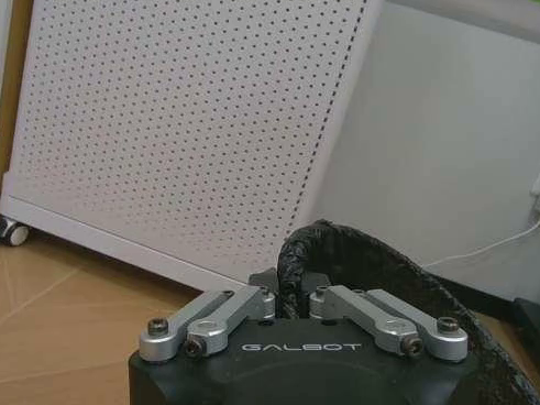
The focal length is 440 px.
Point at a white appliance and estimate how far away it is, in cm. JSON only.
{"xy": [199, 39], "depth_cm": 68.3}
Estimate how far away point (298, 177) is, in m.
0.70
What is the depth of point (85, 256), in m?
0.88
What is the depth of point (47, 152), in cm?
77.7
